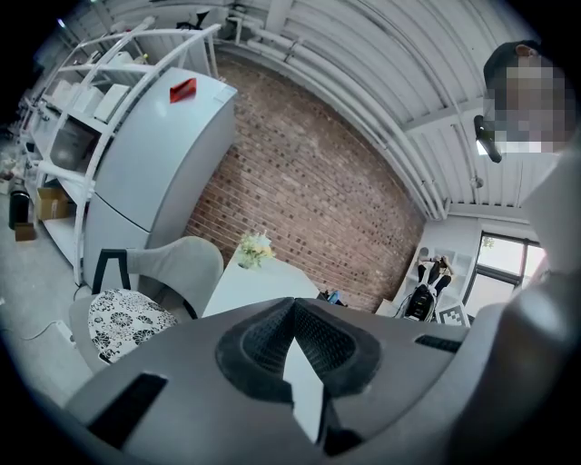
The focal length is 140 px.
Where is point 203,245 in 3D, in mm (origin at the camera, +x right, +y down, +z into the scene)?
(-388, 66, 542)

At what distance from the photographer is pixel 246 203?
118.2 centimetres

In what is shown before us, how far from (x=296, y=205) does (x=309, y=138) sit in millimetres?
729

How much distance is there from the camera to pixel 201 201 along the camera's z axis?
1.060 m

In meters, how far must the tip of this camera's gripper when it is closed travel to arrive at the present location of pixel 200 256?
0.575

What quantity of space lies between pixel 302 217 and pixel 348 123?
133.3 cm

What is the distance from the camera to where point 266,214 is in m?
1.248

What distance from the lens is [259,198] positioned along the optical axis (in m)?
1.208

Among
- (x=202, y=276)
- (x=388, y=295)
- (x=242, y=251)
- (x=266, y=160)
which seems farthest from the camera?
(x=388, y=295)

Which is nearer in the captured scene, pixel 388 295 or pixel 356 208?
pixel 356 208

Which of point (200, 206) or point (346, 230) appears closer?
point (200, 206)

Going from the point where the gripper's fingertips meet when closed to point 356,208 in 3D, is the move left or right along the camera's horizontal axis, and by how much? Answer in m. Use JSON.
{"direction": "right", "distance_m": 0.771}

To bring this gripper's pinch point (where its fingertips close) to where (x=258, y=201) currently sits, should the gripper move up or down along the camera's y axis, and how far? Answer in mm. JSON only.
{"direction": "up", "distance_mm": 322}

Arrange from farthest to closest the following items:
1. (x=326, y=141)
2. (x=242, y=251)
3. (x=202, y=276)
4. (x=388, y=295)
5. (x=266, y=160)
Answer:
(x=388, y=295) → (x=326, y=141) → (x=266, y=160) → (x=242, y=251) → (x=202, y=276)

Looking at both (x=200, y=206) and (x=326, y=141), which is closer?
(x=200, y=206)

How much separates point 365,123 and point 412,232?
2.056m

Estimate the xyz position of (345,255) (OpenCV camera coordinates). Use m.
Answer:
(0.656, 0.306, 1.597)

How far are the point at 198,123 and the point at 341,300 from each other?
220.5cm

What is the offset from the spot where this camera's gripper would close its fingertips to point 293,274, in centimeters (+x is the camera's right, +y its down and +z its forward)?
(0.6, 27.1, 87.0)

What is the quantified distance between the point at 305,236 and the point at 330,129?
4.111 feet

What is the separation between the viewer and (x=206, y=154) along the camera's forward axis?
709 mm

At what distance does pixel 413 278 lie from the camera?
1.951 meters

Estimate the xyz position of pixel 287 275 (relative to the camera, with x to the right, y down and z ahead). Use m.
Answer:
(-0.029, 0.299, 0.883)

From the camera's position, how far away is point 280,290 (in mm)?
611

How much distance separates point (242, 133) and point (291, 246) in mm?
1193

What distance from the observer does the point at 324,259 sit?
150.7 cm

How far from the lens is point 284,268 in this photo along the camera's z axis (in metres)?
1.015
